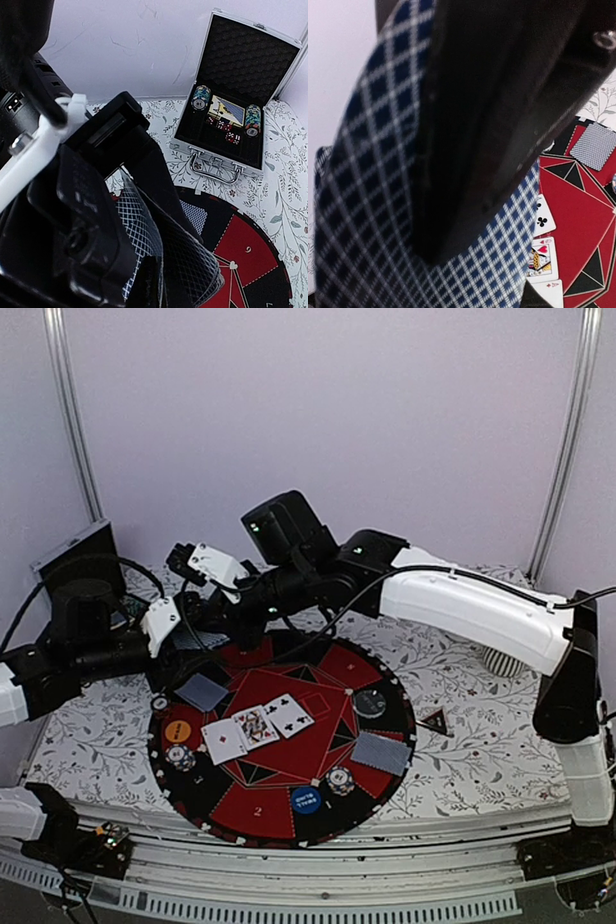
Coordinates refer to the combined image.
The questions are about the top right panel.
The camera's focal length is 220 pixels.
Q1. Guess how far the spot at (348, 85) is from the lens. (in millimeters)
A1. 526mm

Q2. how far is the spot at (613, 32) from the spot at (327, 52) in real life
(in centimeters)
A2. 61.2cm

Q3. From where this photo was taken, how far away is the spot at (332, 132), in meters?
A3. 0.517m

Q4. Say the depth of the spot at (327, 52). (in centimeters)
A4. 45.1cm

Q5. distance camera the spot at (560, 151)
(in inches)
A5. 14.0in

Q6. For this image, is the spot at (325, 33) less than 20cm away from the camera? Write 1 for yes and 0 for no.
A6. 0

